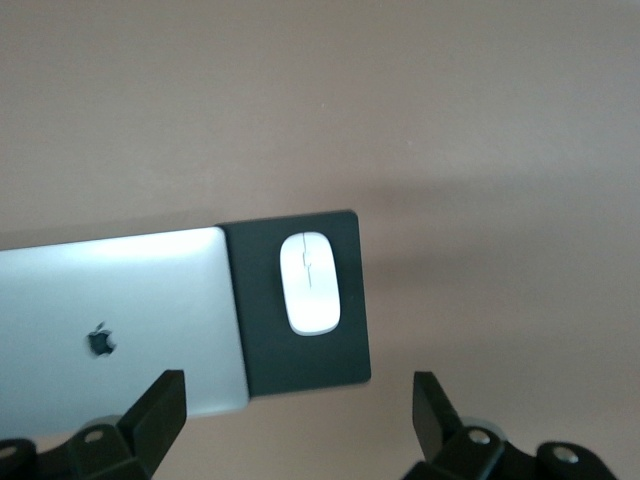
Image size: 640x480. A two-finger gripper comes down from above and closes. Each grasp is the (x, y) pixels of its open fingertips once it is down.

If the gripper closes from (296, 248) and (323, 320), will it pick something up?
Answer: No

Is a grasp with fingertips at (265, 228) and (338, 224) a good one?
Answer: No

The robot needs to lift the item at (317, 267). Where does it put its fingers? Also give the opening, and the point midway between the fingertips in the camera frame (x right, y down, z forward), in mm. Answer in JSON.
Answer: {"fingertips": [[273, 288], [345, 279]], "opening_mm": 80, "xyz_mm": [-15, 44, 434]}

